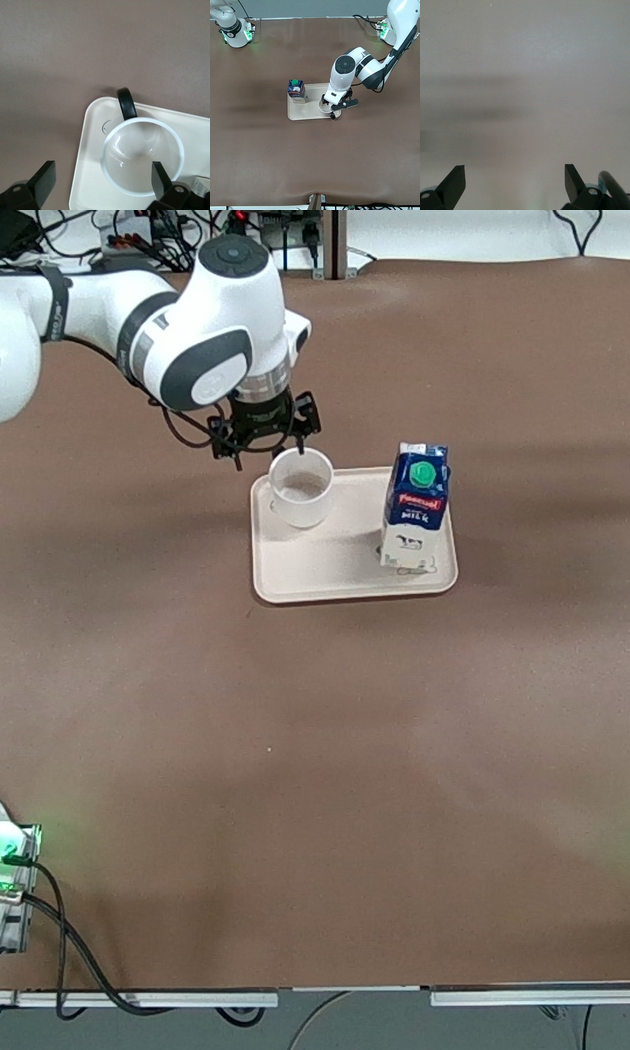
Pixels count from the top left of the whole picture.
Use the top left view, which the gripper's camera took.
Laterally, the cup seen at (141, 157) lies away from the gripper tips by 2 in to the right.
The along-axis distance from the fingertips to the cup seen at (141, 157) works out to 4 in.
